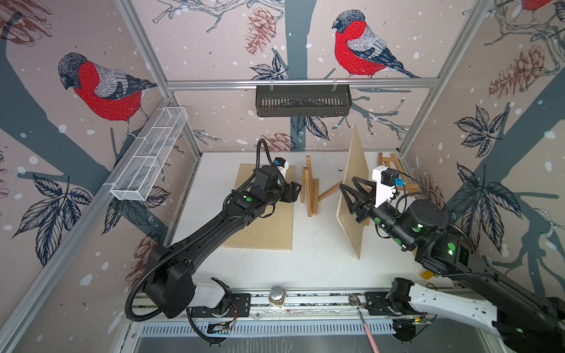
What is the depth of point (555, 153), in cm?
50.5
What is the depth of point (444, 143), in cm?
92.4
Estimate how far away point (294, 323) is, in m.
0.72
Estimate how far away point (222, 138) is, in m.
1.21
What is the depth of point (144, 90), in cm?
84.4
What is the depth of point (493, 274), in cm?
42.2
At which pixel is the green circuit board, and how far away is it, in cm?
(224, 328), 71.1 cm
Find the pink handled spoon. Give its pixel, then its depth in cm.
(353, 298), 77.3 cm
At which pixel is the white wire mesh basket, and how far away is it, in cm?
(135, 182), 71.1 cm
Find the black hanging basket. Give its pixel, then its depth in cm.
(323, 100), 95.4 cm
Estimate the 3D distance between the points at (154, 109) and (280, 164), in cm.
61.7
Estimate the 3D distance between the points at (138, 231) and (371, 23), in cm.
117.8
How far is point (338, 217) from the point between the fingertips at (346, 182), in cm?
11.7
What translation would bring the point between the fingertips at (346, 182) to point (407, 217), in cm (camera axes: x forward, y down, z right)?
-15.5, 6.0, 7.8
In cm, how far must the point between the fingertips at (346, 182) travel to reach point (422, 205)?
19.4
